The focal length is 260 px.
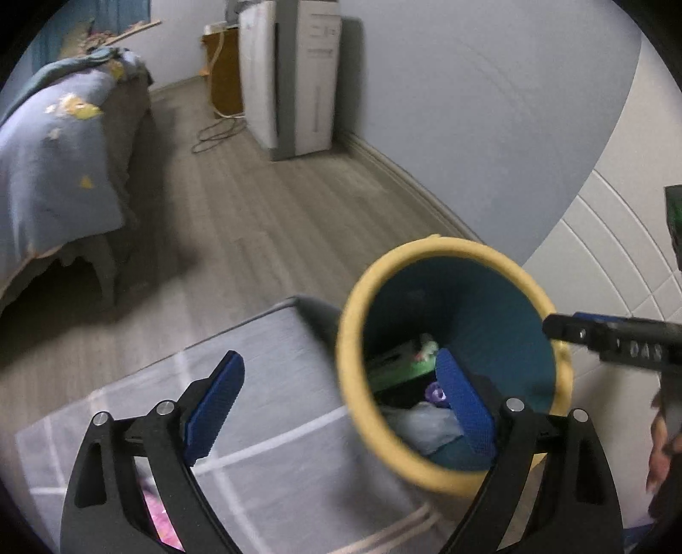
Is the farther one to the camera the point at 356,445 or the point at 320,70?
the point at 320,70

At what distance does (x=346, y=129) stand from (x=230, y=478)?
39.26 inches

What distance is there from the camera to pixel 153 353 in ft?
1.364

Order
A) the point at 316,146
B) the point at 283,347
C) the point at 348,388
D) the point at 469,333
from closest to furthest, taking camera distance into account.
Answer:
the point at 348,388 < the point at 283,347 < the point at 469,333 < the point at 316,146

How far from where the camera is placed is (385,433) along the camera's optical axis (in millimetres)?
162

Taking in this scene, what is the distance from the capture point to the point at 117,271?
490mm

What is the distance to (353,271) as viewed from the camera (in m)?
0.574

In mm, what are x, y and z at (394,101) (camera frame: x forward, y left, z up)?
(595, -145, 500)

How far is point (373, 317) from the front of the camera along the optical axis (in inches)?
11.08

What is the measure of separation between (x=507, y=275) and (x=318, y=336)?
0.756 feet

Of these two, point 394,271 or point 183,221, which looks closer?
point 394,271

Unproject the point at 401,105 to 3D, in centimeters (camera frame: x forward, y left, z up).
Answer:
(58.1, -16.2, 47.7)

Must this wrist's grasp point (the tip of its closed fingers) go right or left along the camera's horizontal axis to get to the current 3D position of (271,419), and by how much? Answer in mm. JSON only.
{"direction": "left", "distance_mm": 57}

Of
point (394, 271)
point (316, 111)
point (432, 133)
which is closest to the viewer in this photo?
point (394, 271)

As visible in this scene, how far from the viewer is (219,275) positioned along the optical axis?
537mm

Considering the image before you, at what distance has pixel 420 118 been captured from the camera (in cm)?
55.3

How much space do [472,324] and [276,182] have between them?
66.5 centimetres

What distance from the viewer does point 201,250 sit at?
0.573 meters

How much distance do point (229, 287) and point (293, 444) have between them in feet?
1.364

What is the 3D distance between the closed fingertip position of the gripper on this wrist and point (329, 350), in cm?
11.2

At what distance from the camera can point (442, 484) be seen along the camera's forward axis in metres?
0.138

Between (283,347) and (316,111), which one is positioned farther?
(316,111)

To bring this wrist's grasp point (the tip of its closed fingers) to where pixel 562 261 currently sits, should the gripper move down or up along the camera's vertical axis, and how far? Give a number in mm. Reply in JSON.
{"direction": "up", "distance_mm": 63}

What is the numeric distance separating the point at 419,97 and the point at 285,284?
0.562 metres

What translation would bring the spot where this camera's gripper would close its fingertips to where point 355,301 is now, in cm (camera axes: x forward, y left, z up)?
(9.2, -1.2, 1.8)

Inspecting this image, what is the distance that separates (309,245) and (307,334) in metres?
0.396

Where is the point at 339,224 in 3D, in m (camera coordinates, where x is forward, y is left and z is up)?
(0.655, 0.007, 0.144)
